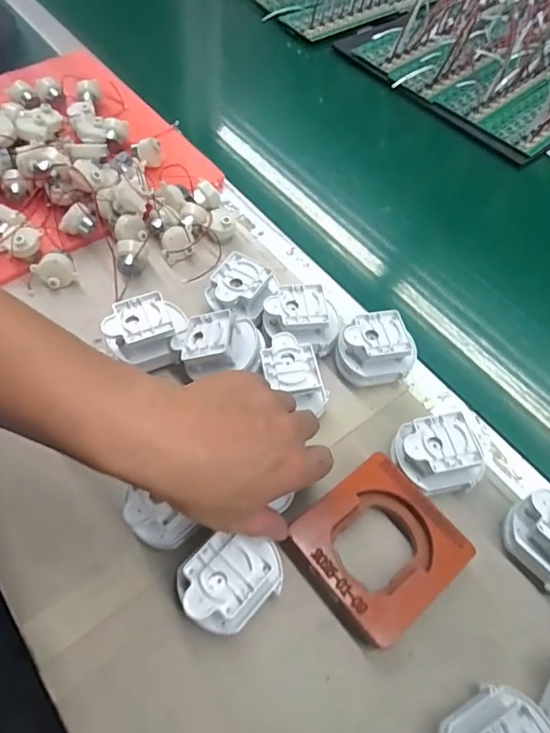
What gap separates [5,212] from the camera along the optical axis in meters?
0.49

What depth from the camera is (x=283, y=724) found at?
12.68 inches

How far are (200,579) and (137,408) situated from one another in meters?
0.13

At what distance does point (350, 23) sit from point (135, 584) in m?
0.89

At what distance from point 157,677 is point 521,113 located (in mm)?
813

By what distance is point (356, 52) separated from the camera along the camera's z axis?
0.76 metres

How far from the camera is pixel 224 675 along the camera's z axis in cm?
33.4

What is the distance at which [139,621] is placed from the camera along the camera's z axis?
13.66 inches

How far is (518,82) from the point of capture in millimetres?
740

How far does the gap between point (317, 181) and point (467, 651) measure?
1.06 meters

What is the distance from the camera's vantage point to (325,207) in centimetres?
120.5

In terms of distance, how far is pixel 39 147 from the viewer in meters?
0.50

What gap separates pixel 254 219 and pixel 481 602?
44.7 centimetres

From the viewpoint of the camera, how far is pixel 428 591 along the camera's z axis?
0.34 metres

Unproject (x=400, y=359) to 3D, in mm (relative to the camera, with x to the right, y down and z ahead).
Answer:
(109, -6, 429)

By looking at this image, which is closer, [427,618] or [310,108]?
[427,618]

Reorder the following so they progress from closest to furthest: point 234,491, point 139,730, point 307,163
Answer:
point 234,491
point 139,730
point 307,163

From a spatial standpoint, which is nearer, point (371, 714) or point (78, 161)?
point (371, 714)

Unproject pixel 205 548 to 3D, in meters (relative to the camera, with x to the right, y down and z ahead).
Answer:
(-0.046, 0.120, 0.328)

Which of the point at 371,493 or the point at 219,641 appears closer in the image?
the point at 219,641

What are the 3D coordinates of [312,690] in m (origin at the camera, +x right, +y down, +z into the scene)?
(0.025, 0.217, 0.332)

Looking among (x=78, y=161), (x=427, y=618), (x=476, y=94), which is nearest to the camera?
(x=427, y=618)

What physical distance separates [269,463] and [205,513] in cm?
4.6
